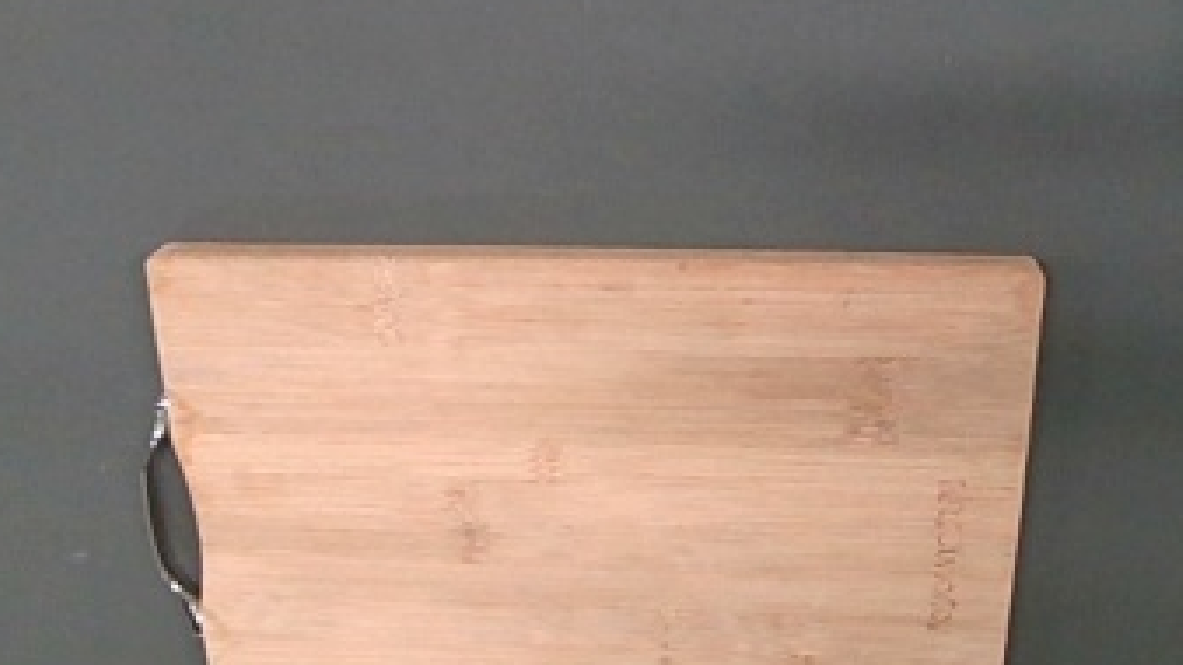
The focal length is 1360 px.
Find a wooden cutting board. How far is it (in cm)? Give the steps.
Location: (554, 516)
Endpoints: (199, 511), (1018, 529)
Span in pixels = √((1018 − 199)² + (529 − 511)²) = 819 px
True span ≈ 32.4 cm
Depth = focal length × true span / span in pixels = 1360 × 32.4 / 819 = 53.8 cm
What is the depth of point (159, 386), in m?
0.543
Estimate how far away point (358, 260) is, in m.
0.503
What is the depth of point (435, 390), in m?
0.518
